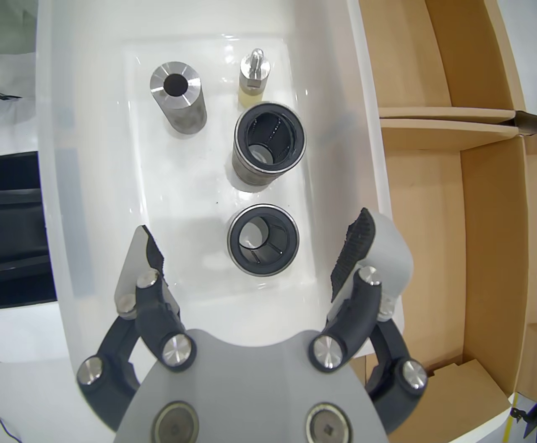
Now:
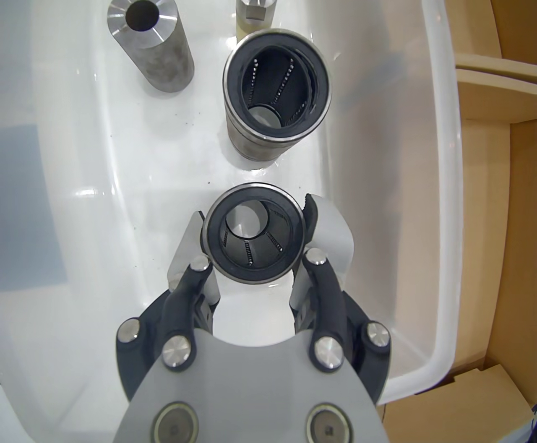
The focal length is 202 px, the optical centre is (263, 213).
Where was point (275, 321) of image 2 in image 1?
[272, 319]
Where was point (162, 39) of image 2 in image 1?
[189, 103]
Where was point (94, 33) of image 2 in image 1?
[128, 87]
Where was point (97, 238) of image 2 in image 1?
[124, 248]
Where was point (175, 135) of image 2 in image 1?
[191, 166]
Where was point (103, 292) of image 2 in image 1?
hidden
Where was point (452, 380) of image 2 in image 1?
[432, 374]
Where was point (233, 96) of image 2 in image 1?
[241, 144]
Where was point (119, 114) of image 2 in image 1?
[148, 150]
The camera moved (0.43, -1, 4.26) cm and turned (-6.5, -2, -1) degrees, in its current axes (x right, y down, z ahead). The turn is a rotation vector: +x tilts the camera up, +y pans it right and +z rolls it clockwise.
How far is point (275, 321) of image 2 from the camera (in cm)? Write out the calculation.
Match in image 1: (272, 319)
Lens distortion: small
With the camera's turn undone = (272, 319) rotated by (6.5, 2, 1) degrees = (277, 292)
Parallax in y = 292 − 321 = -29 px
Pixels from centre = 292 − 213 = 79 px
Depth = (focal length × move down − pixels from centre × move ahead) ÷ parallax = (202 × (-1) − 79 × 4.26) ÷ (-29) = (-202 − 336.54) ÷ (-29) = -538.54 ÷ (-29) = 18.6 cm
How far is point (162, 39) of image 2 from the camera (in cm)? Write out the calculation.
Match in image 1: (189, 103)
Lens distortion: too large to triangulate
Estimated depth ≈ 10.2 cm
